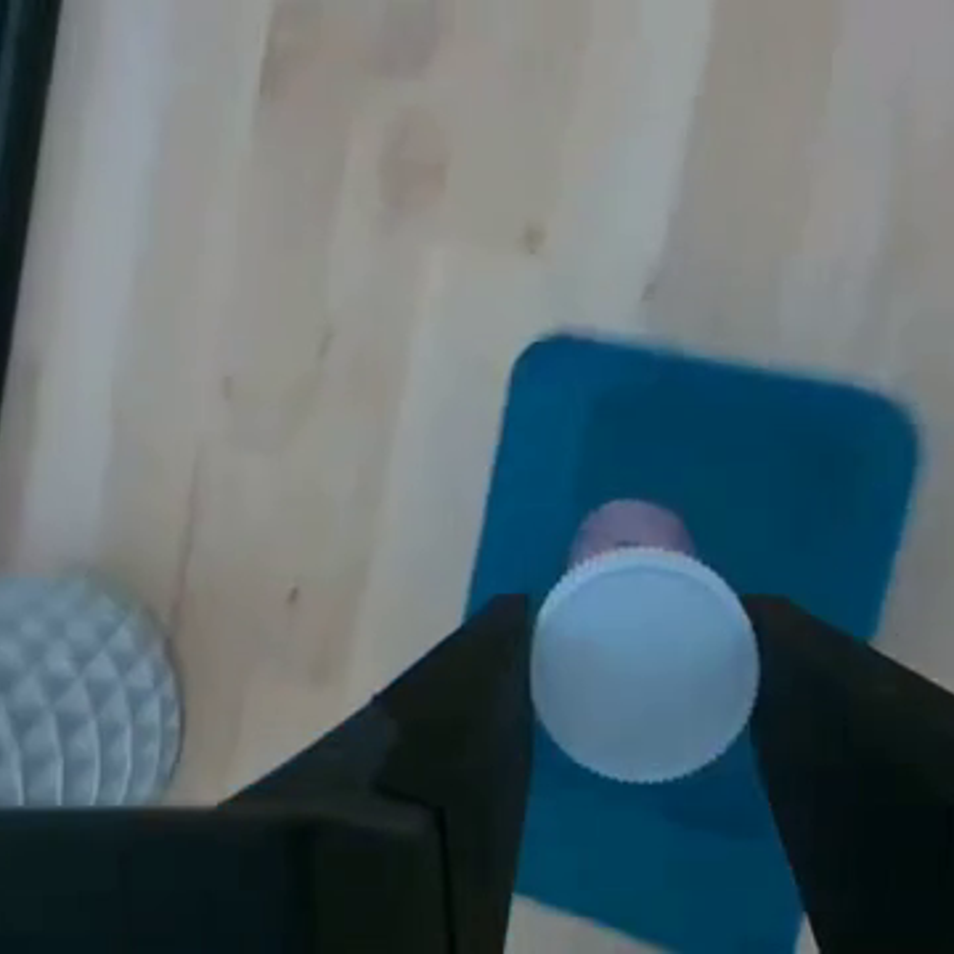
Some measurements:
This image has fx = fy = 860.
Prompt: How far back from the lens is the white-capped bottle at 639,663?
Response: Approximately 10.0 centimetres.

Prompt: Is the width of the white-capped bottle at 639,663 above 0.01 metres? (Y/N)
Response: Y.

